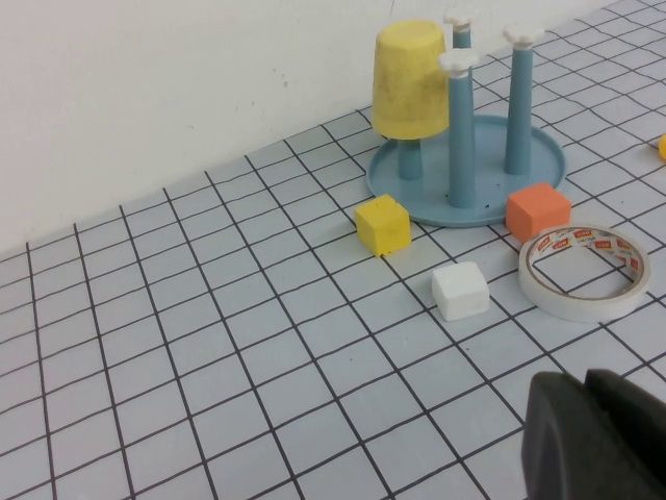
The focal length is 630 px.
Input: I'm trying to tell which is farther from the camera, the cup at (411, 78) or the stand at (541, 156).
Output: The stand.
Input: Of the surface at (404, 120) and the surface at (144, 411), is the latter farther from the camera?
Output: No.
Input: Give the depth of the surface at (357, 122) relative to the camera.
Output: 29.1 inches.
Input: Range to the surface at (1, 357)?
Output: 20.6 inches.
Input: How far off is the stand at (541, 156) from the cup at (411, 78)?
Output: 6.8 inches.
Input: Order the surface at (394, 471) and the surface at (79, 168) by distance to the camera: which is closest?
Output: The surface at (394, 471).
